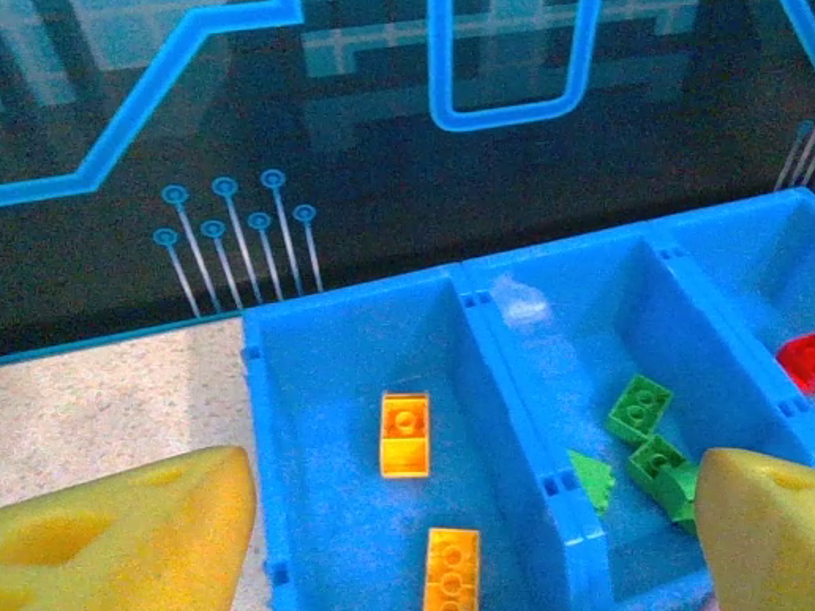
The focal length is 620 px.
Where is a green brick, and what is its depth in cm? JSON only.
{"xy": [632, 419], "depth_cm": 45.2}
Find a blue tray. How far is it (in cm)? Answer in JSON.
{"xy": [531, 382], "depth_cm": 37.1}
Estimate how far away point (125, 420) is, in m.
0.468
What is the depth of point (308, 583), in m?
0.340
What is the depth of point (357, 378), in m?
0.469
